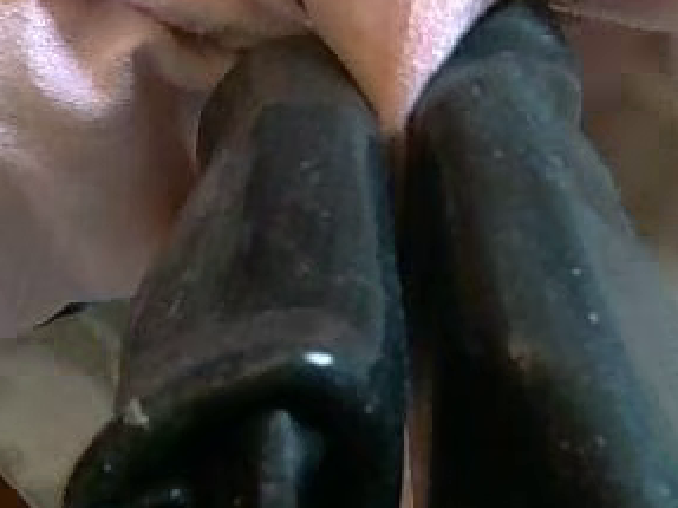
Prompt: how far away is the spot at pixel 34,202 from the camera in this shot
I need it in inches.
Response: 4.0 in

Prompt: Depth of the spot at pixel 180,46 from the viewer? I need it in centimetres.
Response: 9.2 cm

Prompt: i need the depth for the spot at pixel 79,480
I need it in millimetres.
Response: 71 mm

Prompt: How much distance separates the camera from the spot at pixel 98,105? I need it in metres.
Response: 0.093 m

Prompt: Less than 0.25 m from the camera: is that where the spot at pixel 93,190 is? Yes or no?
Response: yes

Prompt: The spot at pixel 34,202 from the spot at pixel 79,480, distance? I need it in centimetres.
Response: 4.0 cm

